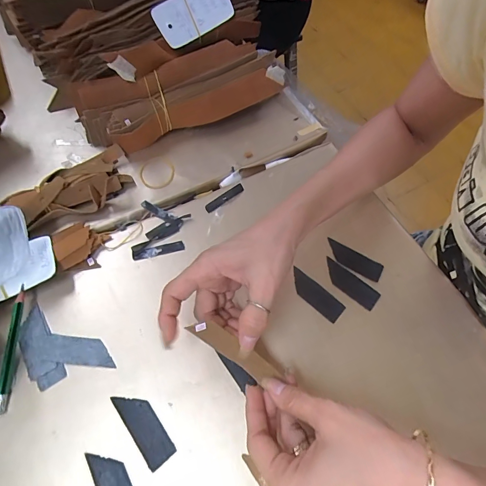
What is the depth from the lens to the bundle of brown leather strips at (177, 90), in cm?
46.4
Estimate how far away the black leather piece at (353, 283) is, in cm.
36.6
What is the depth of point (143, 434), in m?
0.29
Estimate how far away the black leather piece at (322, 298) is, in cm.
35.6
